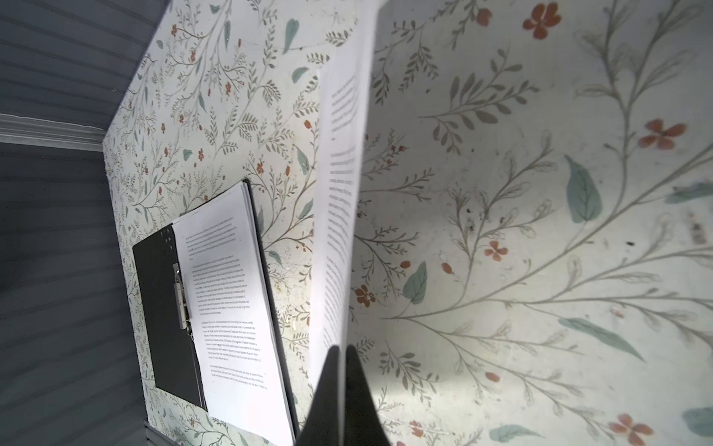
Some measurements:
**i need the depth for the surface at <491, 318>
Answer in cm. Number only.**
16.3

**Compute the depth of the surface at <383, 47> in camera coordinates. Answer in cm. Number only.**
19.3

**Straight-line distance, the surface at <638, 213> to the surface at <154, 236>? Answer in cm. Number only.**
64.8

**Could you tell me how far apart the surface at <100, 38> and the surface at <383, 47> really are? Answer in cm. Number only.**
58.7

